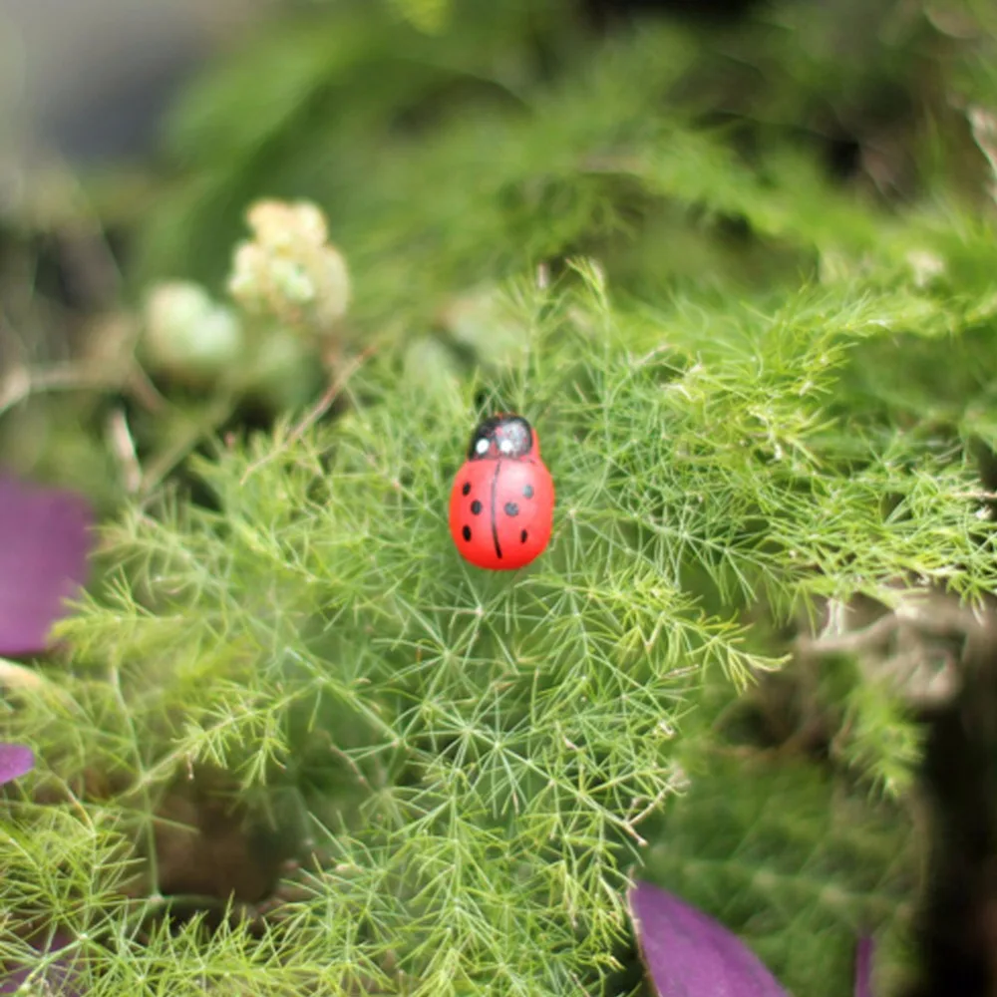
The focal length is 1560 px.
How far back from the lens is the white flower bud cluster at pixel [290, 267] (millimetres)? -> It's about 141 mm away.
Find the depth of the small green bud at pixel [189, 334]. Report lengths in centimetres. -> 15.7 cm, roughly.
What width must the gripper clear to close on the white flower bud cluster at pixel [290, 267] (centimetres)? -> About 1.0 cm, judging by the image.
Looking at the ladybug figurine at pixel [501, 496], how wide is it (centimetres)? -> Something like 0.8 cm.
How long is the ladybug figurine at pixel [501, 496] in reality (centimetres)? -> Around 1.2 cm long.
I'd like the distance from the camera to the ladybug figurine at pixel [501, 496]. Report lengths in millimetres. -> Somewhere near 120 mm.
